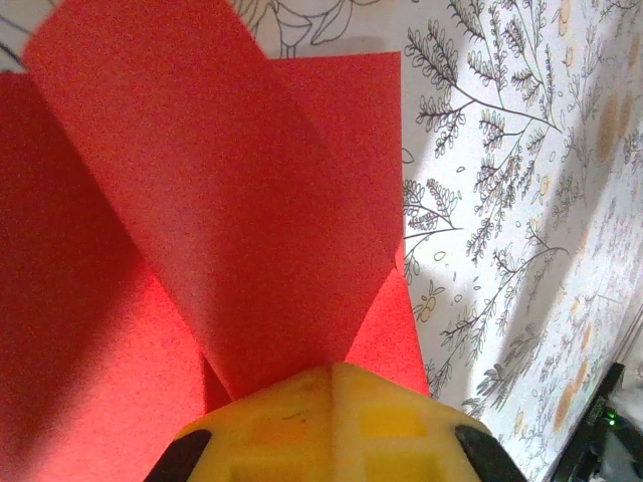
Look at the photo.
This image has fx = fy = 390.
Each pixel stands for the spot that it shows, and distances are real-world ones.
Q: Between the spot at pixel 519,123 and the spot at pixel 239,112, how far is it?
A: approx. 12.0 cm
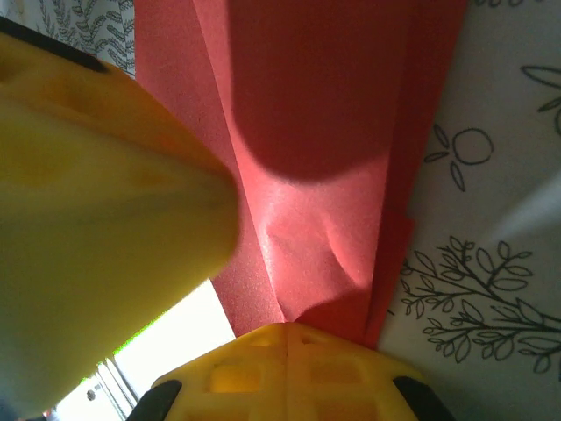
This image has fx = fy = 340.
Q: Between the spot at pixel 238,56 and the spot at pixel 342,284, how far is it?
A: approx. 5.6 cm
